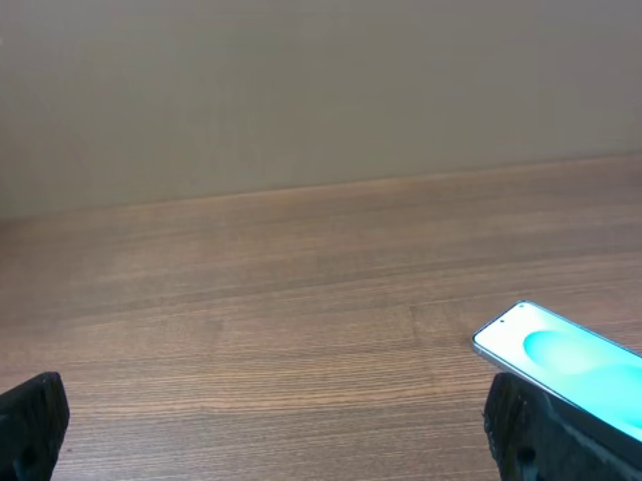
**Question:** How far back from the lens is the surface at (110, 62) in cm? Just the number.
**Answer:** 52.4

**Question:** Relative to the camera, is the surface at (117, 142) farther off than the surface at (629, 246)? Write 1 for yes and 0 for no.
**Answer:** 1

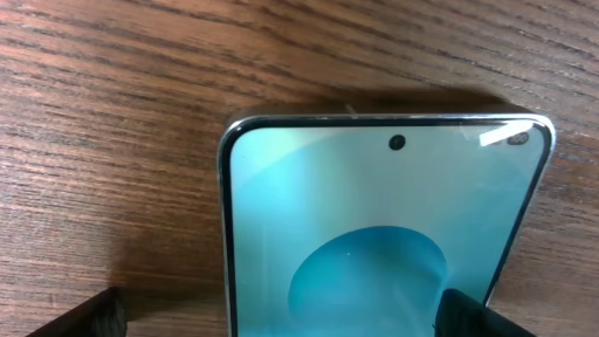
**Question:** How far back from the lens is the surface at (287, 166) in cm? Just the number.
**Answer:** 7.9

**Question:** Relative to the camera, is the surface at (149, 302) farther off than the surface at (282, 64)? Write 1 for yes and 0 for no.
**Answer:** 1

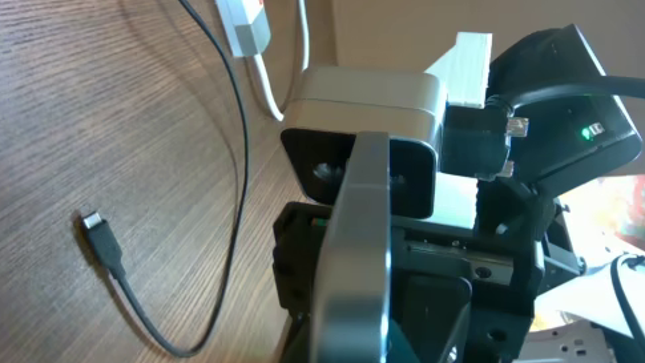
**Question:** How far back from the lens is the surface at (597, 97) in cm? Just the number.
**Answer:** 16.6

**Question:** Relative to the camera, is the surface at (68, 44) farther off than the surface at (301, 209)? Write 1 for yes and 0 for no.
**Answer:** 1

